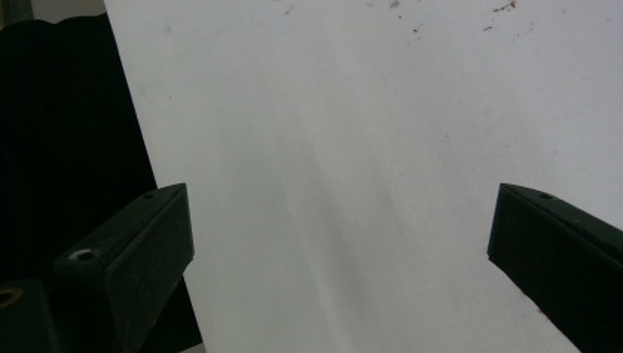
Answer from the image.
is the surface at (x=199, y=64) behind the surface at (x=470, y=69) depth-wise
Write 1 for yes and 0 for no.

1

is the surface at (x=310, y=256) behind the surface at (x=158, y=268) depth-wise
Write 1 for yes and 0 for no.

1

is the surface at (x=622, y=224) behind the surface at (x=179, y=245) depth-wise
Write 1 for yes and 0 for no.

1

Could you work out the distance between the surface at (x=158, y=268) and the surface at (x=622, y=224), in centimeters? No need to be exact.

21

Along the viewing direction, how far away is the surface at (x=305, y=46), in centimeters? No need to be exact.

21

